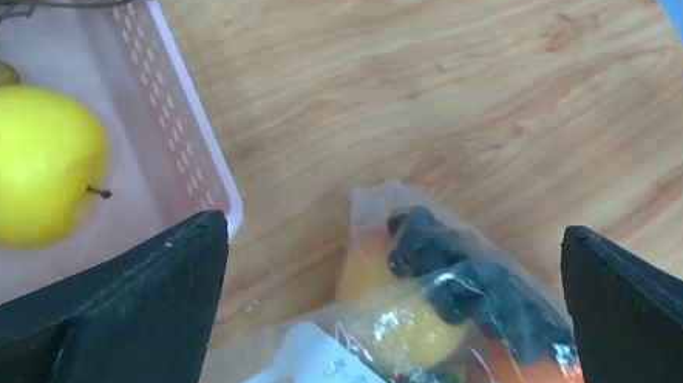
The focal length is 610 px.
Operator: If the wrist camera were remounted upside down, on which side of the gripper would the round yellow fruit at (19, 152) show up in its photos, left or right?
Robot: right
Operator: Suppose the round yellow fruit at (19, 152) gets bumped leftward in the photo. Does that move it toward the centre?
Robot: no
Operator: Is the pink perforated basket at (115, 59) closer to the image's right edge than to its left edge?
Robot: no
